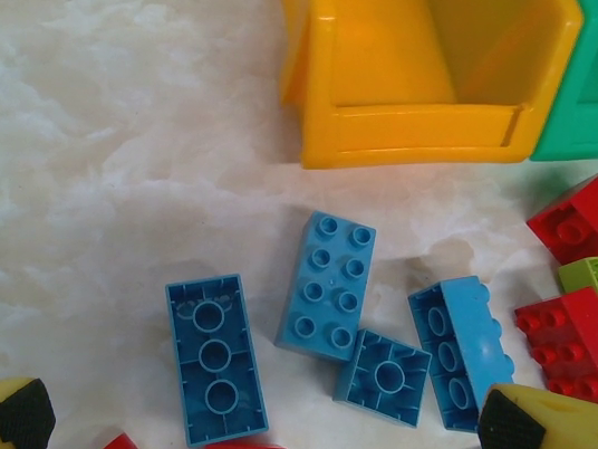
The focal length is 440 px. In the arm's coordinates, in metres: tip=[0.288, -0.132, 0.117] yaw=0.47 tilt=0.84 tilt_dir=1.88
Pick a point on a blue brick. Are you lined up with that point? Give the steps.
Blue brick: pixel (221, 395)
Where the gripper would land if lowered straight down: (224, 407)
Offset right in the picture ≈ -0.001 m
Offset up in the picture ≈ 0.005 m
Picture right, in the arm's axes = (cos(yaw), sin(yaw)) = (cos(0.47), sin(0.47)) = (0.892, 0.453)
Picture up, in the arm's axes = (-sin(yaw), cos(yaw)) = (-0.453, 0.892)
Move = offset right × picture right + offset up × picture up = -0.001 × (0.892, 0.453) + 0.005 × (-0.453, 0.892) = (-0.003, 0.004) m
Goal = tip + move = (0.288, -0.132) + (-0.003, 0.004) = (0.285, -0.128) m
Length of the move = √((-0.003)² + 0.004²) = 0.005 m
Lined up (within 0.02 m)? 0.005 < 0.02, so yes
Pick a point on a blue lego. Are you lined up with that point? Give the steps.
Blue lego: pixel (324, 308)
Where the gripper would land if lowered straight down: (224, 407)
Offset right in the picture ≈ 0.042 m
Offset up in the picture ≈ 0.041 m
Picture right, in the arm's axes = (cos(yaw), sin(yaw)) = (cos(0.47), sin(0.47)) = (0.892, 0.453)
Picture up, in the arm's axes = (-sin(yaw), cos(yaw)) = (-0.453, 0.892)
Move = offset right × picture right + offset up × picture up = 0.042 × (0.892, 0.453) + 0.041 × (-0.453, 0.892) = (0.019, 0.056) m
Goal = tip + move = (0.288, -0.132) + (0.019, 0.056) = (0.307, -0.076) m
Length of the move = √(0.019² + 0.056²) = 0.059 m
Lined up (within 0.02 m)? 0.059 ≥ 0.02, so no
